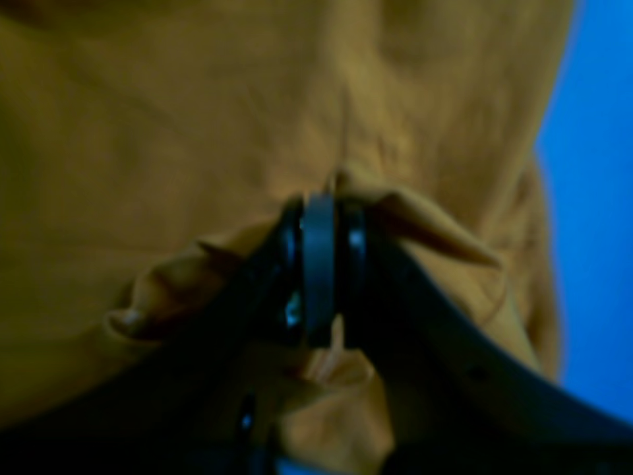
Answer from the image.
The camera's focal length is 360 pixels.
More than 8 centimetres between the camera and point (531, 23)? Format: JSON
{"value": true}
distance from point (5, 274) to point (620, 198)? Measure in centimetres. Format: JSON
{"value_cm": 26.8}
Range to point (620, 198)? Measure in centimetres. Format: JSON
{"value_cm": 14.7}
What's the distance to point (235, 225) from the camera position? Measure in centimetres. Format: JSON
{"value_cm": 15.7}
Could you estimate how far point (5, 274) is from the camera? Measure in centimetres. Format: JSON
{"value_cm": 16.4}
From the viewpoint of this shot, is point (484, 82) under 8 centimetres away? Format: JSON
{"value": false}
